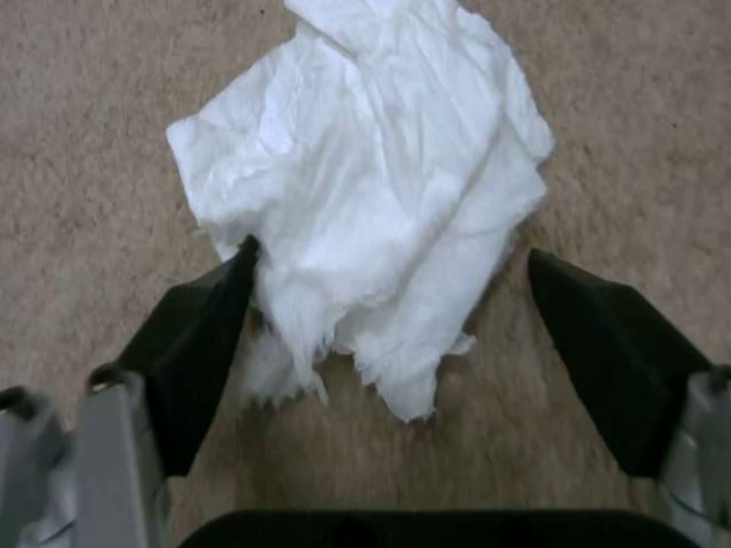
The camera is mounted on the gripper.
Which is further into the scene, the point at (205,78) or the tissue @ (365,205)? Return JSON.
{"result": "point at (205,78)"}
